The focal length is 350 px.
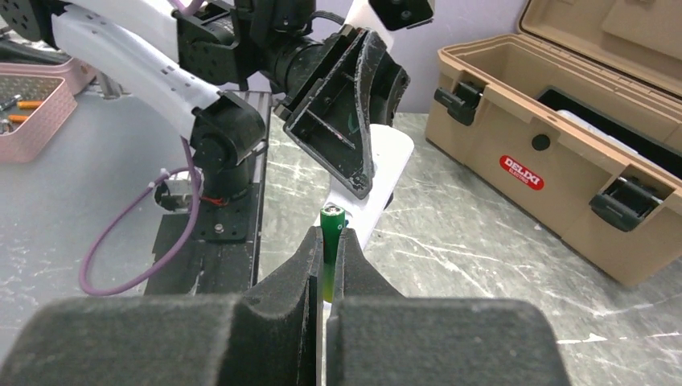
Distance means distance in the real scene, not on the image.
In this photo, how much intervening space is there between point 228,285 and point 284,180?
0.199 meters

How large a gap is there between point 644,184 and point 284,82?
1.406 ft

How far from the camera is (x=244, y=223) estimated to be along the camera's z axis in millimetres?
481

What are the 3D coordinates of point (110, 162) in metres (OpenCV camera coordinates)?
(-0.368, -0.044, 0.538)

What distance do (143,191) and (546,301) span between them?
578 millimetres

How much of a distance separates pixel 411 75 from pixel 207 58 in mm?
504

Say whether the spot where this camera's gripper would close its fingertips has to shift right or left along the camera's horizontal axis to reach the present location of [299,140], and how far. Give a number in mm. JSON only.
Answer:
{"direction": "left", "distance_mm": 30}

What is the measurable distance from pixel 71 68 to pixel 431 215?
0.687 meters

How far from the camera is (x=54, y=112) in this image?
57.1 cm

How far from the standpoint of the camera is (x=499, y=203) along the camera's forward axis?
58.8cm

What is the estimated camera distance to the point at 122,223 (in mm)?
461

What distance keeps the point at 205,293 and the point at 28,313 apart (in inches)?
6.98

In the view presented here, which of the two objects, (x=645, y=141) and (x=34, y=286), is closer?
(x=34, y=286)

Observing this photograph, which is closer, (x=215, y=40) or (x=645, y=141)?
(x=215, y=40)

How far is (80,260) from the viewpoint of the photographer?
16.41 inches

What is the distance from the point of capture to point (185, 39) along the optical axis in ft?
1.094

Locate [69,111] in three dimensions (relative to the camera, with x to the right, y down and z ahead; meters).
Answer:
(-0.490, -0.141, 0.609)

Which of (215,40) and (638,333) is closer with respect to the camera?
(215,40)

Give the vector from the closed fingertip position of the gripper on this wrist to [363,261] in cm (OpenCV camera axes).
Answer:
(1.0, 0.2, -4.8)

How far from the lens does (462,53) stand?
60.8 cm

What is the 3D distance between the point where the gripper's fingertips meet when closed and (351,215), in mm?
101

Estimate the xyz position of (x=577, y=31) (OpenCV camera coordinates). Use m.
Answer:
(0.425, -0.294, 0.637)

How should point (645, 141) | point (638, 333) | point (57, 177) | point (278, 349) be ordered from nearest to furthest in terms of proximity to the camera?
point (278, 349)
point (638, 333)
point (57, 177)
point (645, 141)

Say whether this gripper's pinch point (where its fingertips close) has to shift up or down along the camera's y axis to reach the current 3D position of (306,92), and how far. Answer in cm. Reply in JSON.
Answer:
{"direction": "up", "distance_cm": 9.5}

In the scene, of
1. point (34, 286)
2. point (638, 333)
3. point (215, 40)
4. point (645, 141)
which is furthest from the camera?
point (645, 141)

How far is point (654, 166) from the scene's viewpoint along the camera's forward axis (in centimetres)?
40.0

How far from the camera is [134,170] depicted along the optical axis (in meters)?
0.534
